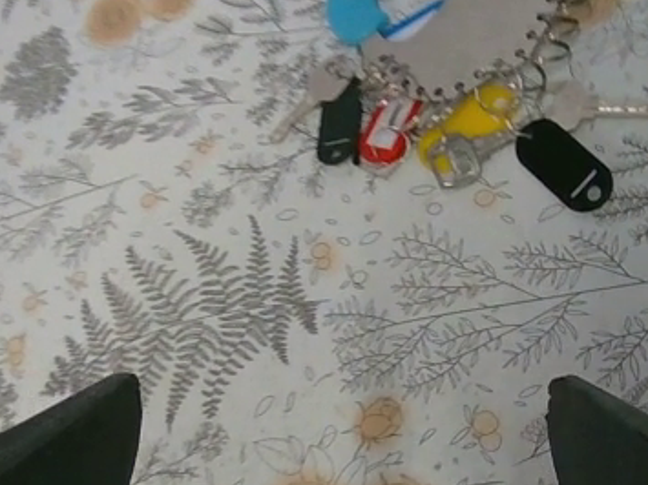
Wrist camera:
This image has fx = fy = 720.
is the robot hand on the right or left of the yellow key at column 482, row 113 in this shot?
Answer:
Left.
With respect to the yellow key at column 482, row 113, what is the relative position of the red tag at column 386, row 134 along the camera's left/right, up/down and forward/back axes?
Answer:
4.2cm to the left; 0.6cm down; 1.3cm forward.
